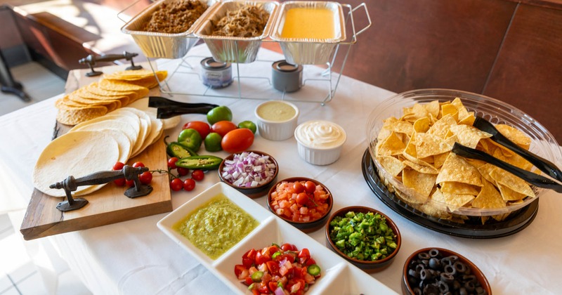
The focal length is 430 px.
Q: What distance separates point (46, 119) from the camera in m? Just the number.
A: 0.976
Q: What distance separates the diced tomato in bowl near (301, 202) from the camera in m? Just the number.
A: 0.703
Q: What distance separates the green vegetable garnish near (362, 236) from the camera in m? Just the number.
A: 0.644
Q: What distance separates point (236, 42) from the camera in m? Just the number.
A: 0.934
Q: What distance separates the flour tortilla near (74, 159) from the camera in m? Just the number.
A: 0.793
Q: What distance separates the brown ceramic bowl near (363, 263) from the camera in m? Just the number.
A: 0.619
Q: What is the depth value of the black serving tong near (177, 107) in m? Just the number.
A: 0.920
